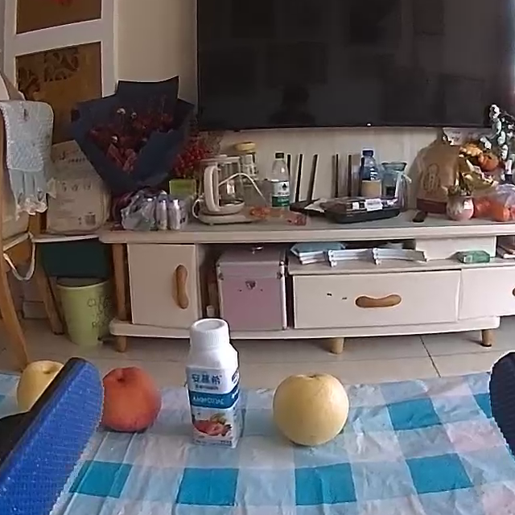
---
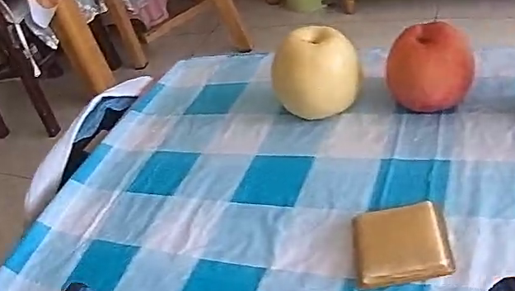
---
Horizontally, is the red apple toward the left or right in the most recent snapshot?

right

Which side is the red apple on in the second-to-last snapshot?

left

